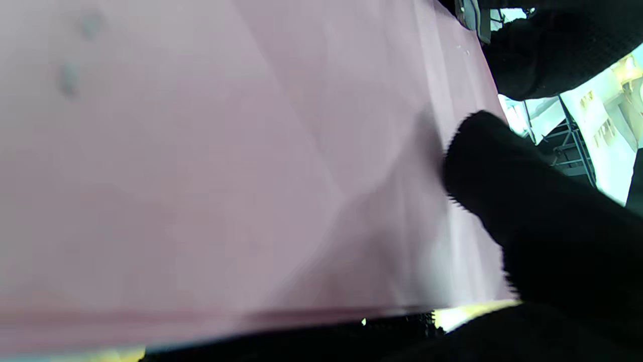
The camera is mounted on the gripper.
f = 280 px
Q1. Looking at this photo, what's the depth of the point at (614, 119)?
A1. 1.629 meters

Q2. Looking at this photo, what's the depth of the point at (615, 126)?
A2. 1.608 meters

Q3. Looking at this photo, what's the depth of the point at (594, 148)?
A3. 1.305 meters

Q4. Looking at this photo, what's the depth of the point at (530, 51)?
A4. 0.161 meters

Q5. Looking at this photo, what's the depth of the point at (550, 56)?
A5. 0.157 meters

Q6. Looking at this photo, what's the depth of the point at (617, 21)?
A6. 0.140 meters

